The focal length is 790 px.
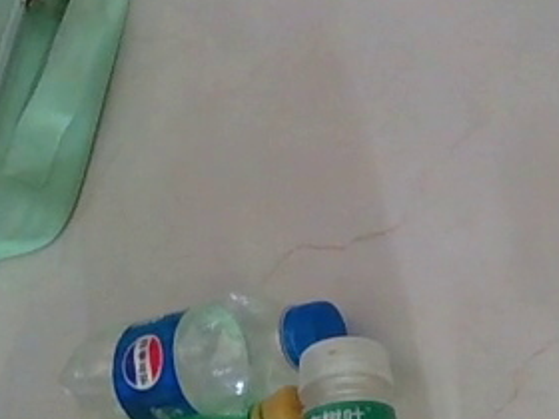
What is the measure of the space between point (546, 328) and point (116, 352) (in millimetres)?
211

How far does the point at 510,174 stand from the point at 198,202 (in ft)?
0.704

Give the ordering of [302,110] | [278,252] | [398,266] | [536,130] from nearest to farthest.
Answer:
[536,130], [398,266], [278,252], [302,110]

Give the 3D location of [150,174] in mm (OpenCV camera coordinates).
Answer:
(-85, -23, 548)

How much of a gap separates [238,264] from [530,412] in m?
0.201

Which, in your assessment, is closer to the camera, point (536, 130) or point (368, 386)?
point (368, 386)

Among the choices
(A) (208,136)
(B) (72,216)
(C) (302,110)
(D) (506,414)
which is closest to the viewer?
(D) (506,414)

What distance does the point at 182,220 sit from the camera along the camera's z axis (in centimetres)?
50.4

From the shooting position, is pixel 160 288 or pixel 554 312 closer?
pixel 554 312

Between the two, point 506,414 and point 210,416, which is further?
point 210,416

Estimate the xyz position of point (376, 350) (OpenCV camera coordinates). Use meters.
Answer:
(0.042, 0.061, 0.336)

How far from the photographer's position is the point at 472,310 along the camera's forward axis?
338 mm

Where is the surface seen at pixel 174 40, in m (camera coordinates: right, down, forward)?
(-0.075, -0.123, 0.592)

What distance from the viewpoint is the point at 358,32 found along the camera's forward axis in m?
0.459

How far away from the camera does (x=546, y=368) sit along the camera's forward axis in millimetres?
305

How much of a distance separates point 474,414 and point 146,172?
30.8cm

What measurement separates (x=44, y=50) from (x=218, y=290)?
24.1cm

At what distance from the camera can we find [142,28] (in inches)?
24.84

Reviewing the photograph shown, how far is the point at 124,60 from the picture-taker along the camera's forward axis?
0.629 metres

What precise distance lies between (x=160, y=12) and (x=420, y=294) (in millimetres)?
358

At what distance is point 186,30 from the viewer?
58.5 cm

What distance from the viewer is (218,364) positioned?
36.6cm

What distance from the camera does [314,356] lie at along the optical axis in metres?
0.332
